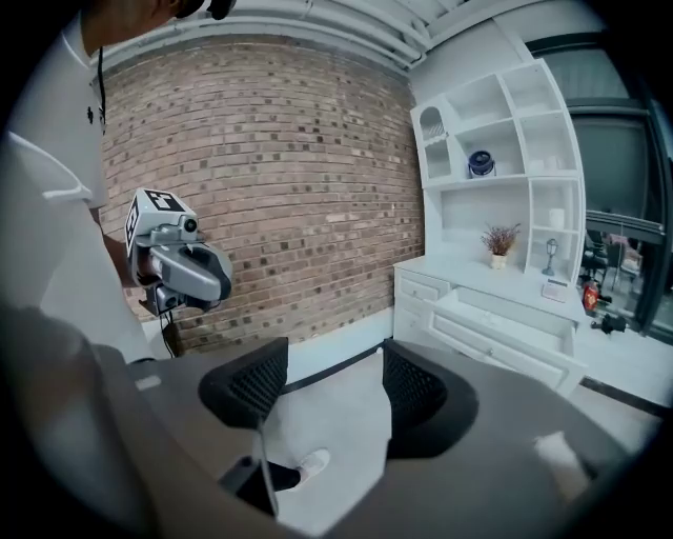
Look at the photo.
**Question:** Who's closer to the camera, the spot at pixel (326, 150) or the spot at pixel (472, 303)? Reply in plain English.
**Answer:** In this photo, of the spot at pixel (326, 150) and the spot at pixel (472, 303), the one closer to the camera is the spot at pixel (472, 303).

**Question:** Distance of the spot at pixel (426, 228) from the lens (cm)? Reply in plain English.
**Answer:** From the viewpoint of this photo, the spot at pixel (426, 228) is 111.0 cm away.

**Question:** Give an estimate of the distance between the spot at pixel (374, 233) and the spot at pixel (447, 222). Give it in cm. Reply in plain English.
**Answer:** As the crow flies, the spot at pixel (374, 233) to the spot at pixel (447, 222) is 69.6 cm.

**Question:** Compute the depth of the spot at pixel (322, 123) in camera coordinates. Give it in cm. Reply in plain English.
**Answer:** The distance between the lens and the spot at pixel (322, 123) is 75.4 cm.

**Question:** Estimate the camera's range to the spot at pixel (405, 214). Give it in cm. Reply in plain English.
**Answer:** From the viewpoint of this photo, the spot at pixel (405, 214) is 116.9 cm away.

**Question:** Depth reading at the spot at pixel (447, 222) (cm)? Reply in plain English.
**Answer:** In camera coordinates, the spot at pixel (447, 222) has a depth of 116.4 cm.

